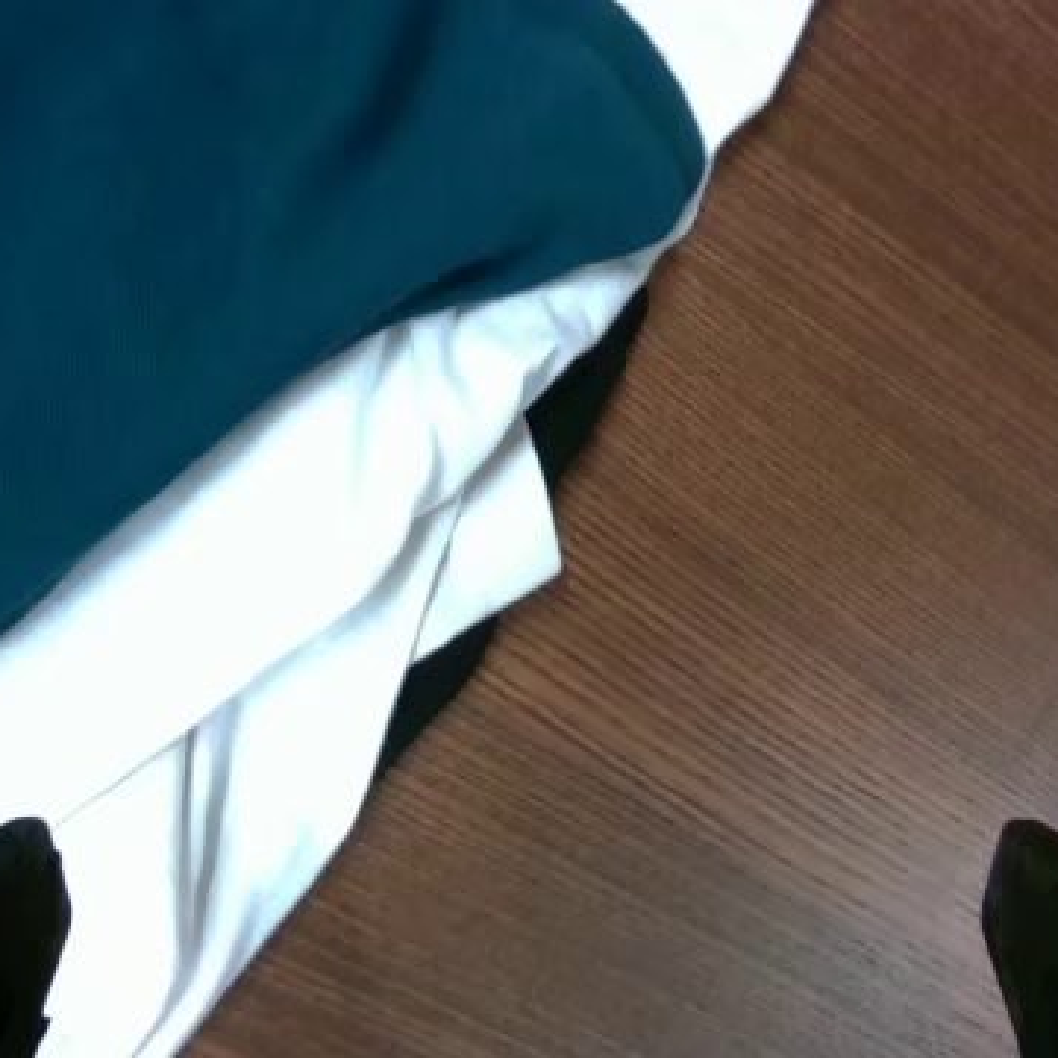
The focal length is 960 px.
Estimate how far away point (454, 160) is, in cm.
16.6
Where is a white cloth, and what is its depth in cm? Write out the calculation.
Pixel: (345, 533)
Edge pixels: (71, 574), (322, 869)
Apparent size = √((322 − 71)² + (869 − 574)²) = 387 px
Real size ≈ 7.4 cm
Distance = focal length × real size ÷ apparent size = 960 × 7.4 ÷ 387 = 18.4 cm
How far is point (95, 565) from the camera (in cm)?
16.5
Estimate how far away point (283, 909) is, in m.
0.19
